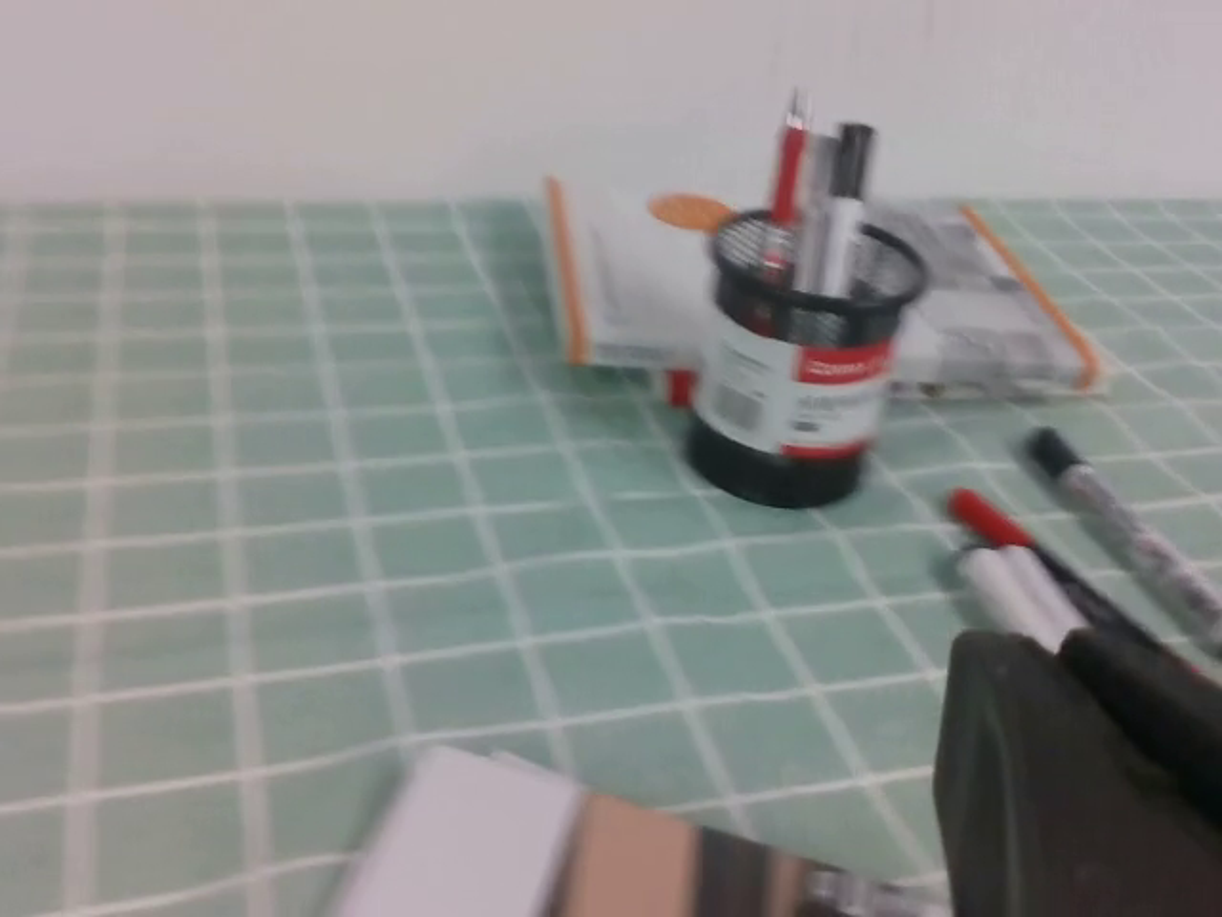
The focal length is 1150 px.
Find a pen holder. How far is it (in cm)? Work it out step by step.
Position in the image: (795, 367)
Edge pixels: (706, 350), (888, 374)
Size in pixels = sqrt((888 - 706)^2 + (374 - 350)^2) = 184 px
True size ≈ 7.5 cm
Distance from the camera = focal length * true size / size in pixels = 1150 * 7.5 / 184 = 46.9 cm
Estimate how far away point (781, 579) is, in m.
0.465
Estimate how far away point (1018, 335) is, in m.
0.591
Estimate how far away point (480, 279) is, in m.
0.663
